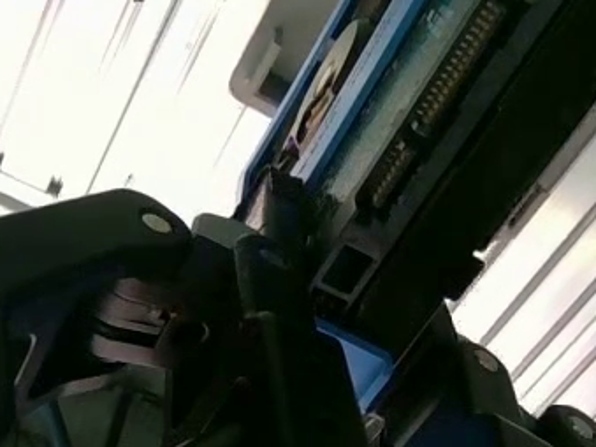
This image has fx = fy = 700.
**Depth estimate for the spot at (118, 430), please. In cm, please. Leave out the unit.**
149.5

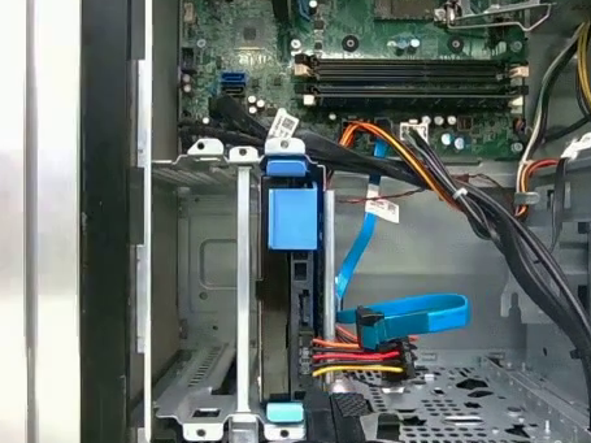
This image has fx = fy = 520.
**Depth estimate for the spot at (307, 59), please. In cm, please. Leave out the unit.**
34.8

